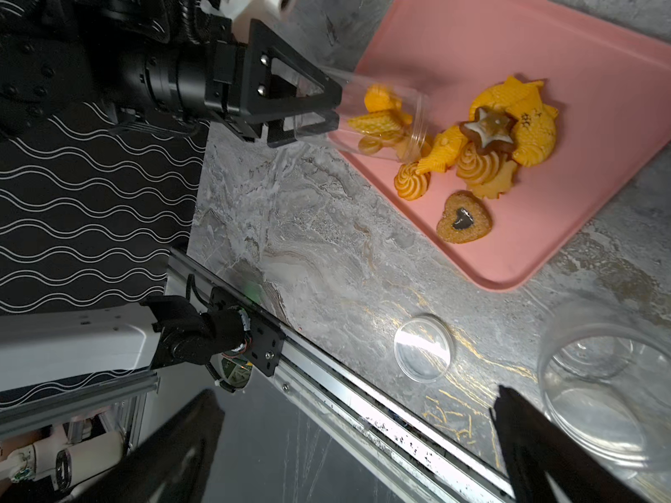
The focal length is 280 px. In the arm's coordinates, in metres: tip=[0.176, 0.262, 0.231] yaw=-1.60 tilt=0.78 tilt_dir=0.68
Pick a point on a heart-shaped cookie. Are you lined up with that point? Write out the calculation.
Heart-shaped cookie: at (466, 222)
Where the gripper would land if lowered vertically: (482, 320)
Gap right in the picture ≈ -0.010 m
Gap up in the picture ≈ 0.092 m
Picture right, in the arm's axes = (cos(yaw), sin(yaw)) = (cos(-1.60), sin(-1.60)) = (-0.029, -1.000)
Picture up, in the arm's axes = (-sin(yaw), cos(yaw)) = (1.000, -0.029)
Move = gap right × picture right + gap up × picture up = -0.010 × (-0.029, -1.000) + 0.092 × (1.000, -0.029) = (0.092, 0.007) m
Target = tip + move = (0.176, 0.262) + (0.092, 0.007) = (0.268, 0.269) m
Distance to move = √(0.092² + 0.007²) = 0.092 m
Lined up (within 0.02 m)? 0.092 ≥ 0.02, so no
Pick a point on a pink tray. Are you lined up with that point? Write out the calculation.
Pink tray: at (625, 88)
Where the gripper would land if lowered vertically: (482, 320)
Gap right in the picture ≈ 0.116 m
Gap up in the picture ≈ 0.183 m
Picture right, in the arm's axes = (cos(yaw), sin(yaw)) = (cos(-1.60), sin(-1.60)) = (-0.029, -1.000)
Picture up, in the arm's axes = (-sin(yaw), cos(yaw)) = (1.000, -0.029)
Move = gap right × picture right + gap up × picture up = 0.116 × (-0.029, -1.000) + 0.183 × (1.000, -0.029) = (0.180, -0.121) m
Target = tip + move = (0.176, 0.262) + (0.180, -0.121) = (0.356, 0.141) m
Distance to move = √(0.180² + (-0.121)²) = 0.217 m
Lined up (within 0.02 m)? 0.217 ≥ 0.02, so no
